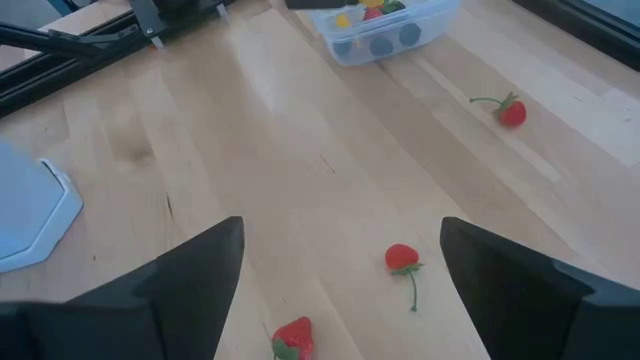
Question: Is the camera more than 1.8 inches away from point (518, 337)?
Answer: yes

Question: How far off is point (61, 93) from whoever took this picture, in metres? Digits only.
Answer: 0.472

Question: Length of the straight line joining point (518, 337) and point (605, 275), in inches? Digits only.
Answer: 9.8

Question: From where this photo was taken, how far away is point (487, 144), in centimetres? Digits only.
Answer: 31.7

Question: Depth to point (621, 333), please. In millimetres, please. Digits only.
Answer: 51

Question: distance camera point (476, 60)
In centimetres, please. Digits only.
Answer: 36.9

